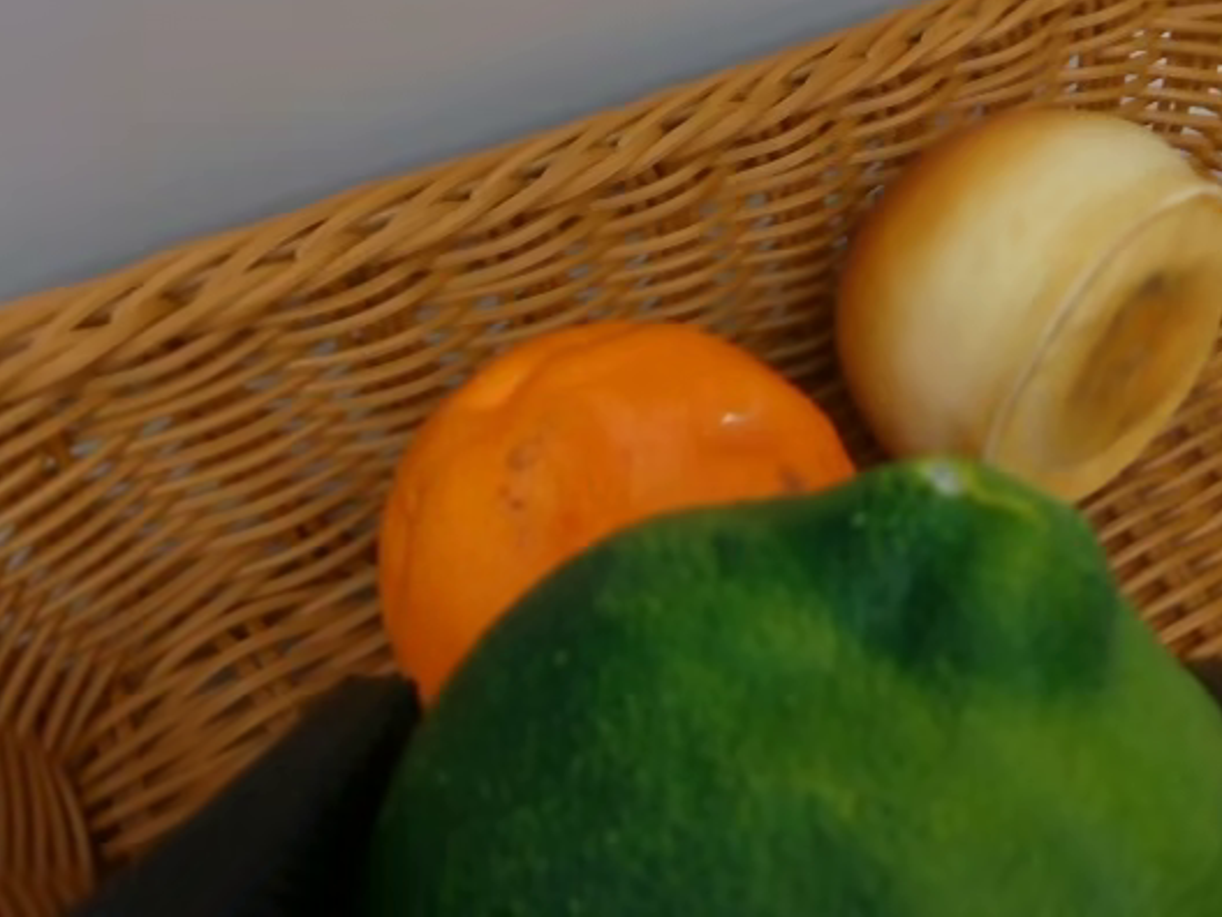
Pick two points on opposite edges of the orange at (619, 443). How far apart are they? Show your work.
True span ≈ 6.2 cm
Edges: (380, 570), (767, 366)
Apparent span = sqrt((767 - 380)^2 + (570 - 366)^2) = 437 px
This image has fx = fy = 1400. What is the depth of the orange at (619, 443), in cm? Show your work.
Distance = focal length * true span / apparent span = 1400 * 6.2 / 437 = 19.9 cm
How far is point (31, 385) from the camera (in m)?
0.187
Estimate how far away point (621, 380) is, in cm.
19.6
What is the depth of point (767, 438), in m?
0.198
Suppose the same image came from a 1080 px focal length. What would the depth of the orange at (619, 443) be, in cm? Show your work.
Distance = focal length * true span / apparent span = 1080 * 6.2 / 437 = 15.3 cm
